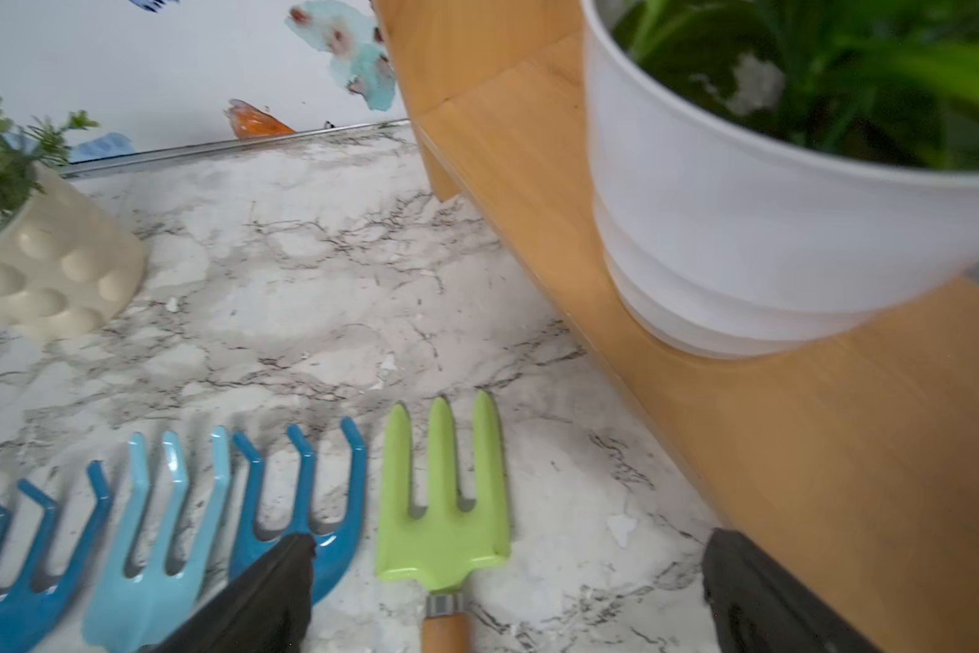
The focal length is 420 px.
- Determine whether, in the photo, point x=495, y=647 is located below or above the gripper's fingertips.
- In the photo, point x=495, y=647 is below the gripper's fingertips.
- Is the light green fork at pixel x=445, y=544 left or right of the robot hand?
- I'm going with left.
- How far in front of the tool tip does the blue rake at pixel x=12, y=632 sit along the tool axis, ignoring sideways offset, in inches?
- Estimated 2.6 inches.
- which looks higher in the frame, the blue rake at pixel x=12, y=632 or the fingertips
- In the frame, the fingertips appear higher than the blue rake at pixel x=12, y=632.
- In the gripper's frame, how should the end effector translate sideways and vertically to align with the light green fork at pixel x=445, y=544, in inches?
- Move 1.1 inches to the left and 4.0 inches down.
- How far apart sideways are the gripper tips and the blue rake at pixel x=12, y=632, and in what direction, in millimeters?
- 259 millimeters to the left or so.
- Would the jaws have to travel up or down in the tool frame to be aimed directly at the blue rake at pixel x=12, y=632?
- To aim directly at the blue rake at pixel x=12, y=632, the end effector must shift, in its own frame, down.
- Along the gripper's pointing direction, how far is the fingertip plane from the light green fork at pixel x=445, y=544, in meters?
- That'd be 0.082 meters.
